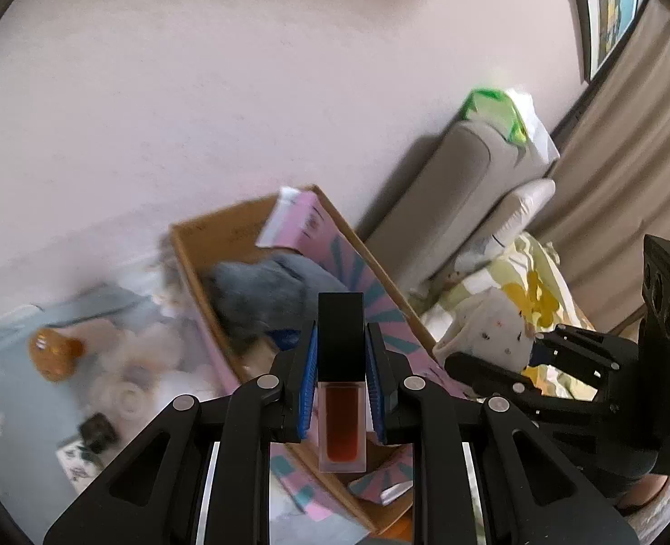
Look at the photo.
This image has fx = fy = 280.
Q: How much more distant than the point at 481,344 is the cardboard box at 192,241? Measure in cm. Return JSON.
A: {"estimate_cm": 10.2}
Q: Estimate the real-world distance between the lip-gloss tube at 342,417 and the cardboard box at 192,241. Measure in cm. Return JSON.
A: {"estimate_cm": 24.8}
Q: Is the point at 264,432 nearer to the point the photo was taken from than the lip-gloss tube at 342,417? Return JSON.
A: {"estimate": true}
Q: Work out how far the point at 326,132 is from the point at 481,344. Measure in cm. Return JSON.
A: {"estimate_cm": 28.4}
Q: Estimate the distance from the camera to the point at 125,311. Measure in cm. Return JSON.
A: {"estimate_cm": 24.8}
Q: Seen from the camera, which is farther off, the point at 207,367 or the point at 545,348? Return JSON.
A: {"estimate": "point at 207,367"}
